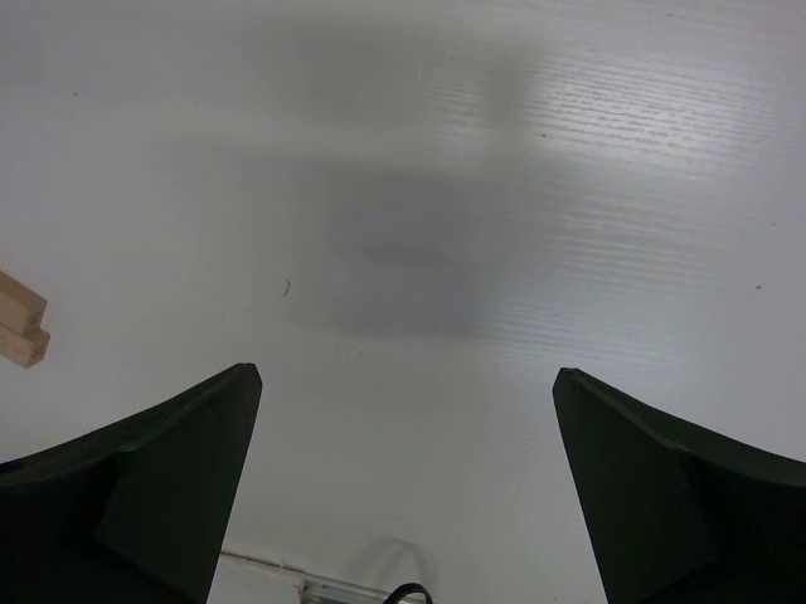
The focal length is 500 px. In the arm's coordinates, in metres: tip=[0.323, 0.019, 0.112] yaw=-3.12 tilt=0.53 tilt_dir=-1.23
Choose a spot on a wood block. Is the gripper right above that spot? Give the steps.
Wood block: pixel (27, 349)
Spot straight below the gripper: (449, 265)
Offset right in the picture ~ -0.279 m
Offset up in the picture ~ -0.065 m
Picture right, in the arm's axes = (cos(yaw), sin(yaw)) = (cos(-3.12), sin(-3.12)) = (-1.000, -0.022)
Picture up, in the arm's axes = (-sin(yaw), cos(yaw)) = (0.022, -1.000)
Move = offset right * picture right + offset up * picture up = -0.279 * (-1.000, -0.022) + (-0.065) * (0.022, -1.000) = (0.278, 0.071) m
New position = tip + move = (0.323, 0.019) + (0.278, 0.071) = (0.601, 0.090) m
Distance to move = sqrt(0.278**2 + 0.071**2) = 0.287 m
Lined up (within 0.02 m)? 0.287 >= 0.02, so no
